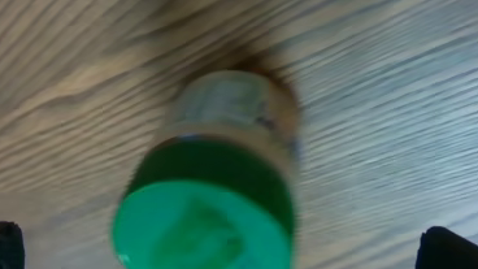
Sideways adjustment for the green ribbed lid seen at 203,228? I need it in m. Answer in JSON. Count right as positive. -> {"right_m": -0.007}
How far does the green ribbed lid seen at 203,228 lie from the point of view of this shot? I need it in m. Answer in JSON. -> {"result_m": 0.142}
